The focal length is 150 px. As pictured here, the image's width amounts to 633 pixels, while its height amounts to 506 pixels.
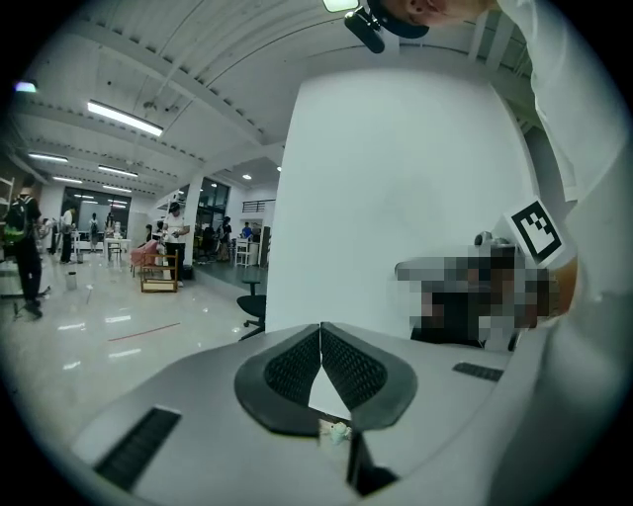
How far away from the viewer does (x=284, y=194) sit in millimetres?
776

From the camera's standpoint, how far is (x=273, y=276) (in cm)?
78.9

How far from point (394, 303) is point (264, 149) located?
277.2 centimetres

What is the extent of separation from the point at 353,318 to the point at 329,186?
2.036 ft

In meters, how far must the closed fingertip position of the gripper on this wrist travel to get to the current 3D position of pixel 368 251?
0.538

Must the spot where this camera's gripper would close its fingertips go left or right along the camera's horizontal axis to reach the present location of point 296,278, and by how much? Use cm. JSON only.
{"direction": "left", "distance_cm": 11.6}

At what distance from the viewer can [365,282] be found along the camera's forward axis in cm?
60.7

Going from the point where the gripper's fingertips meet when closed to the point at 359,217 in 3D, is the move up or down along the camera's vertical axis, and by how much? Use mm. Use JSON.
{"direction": "up", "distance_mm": 197}

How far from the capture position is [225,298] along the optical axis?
92.56 inches

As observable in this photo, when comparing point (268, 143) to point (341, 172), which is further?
point (268, 143)

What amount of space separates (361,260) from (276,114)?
89.90 inches

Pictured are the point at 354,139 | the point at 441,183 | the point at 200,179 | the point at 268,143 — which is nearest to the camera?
the point at 441,183

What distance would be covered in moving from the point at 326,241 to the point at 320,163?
1.326ft

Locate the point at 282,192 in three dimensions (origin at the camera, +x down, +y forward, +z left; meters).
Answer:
(-0.326, 0.781, 0.196)

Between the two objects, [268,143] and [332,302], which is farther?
[268,143]

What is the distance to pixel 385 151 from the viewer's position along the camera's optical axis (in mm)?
582

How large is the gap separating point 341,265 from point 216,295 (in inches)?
110.31

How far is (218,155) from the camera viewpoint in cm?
257.9

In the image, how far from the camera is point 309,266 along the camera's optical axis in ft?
2.332

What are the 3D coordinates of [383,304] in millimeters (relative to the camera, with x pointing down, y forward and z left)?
(224, 576, -272)

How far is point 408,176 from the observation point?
1.789 feet

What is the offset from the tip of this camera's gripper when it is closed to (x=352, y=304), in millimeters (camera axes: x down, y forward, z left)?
(182, 516, -143)

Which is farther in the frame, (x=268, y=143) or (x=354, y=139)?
(x=268, y=143)

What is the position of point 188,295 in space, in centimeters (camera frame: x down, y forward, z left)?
(79.4, 210.7, 229.2)

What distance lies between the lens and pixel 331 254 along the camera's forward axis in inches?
26.30

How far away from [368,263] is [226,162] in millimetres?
3349

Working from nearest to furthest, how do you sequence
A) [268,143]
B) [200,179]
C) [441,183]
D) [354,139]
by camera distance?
[441,183]
[354,139]
[268,143]
[200,179]
